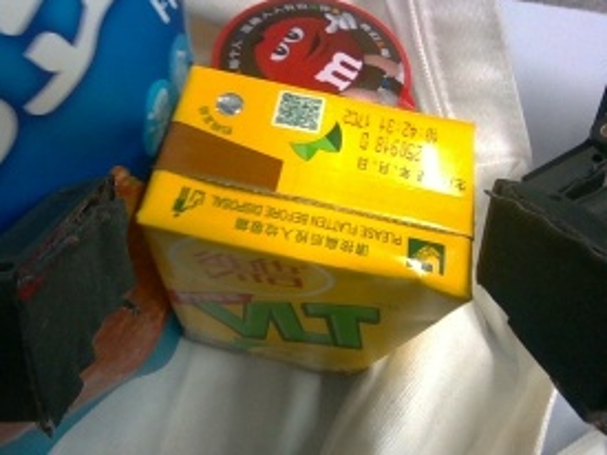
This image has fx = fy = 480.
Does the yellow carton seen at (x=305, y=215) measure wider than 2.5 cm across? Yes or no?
Yes.
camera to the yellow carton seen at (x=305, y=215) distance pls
9.0 cm.
